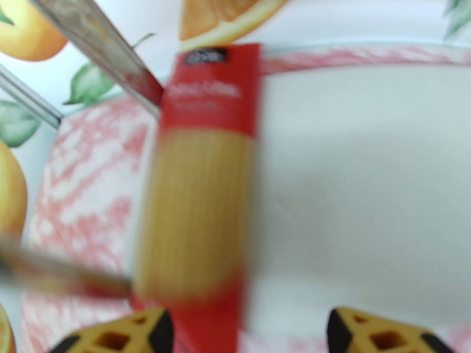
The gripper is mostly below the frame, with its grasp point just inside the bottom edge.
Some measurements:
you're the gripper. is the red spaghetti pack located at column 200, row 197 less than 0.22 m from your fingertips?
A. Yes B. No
A
